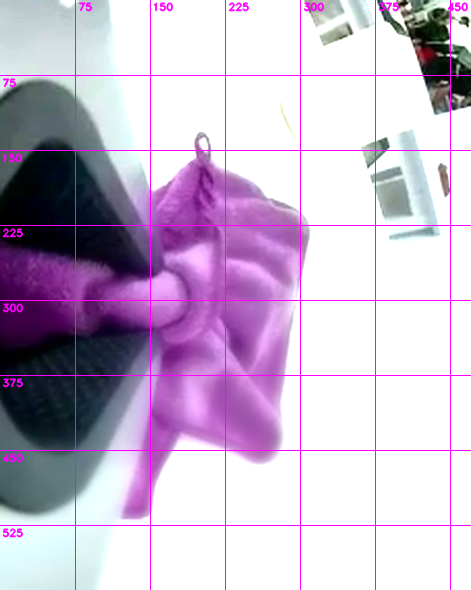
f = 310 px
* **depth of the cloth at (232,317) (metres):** 0.138
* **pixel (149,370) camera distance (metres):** 0.098
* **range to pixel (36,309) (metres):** 0.098
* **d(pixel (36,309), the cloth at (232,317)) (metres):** 0.075
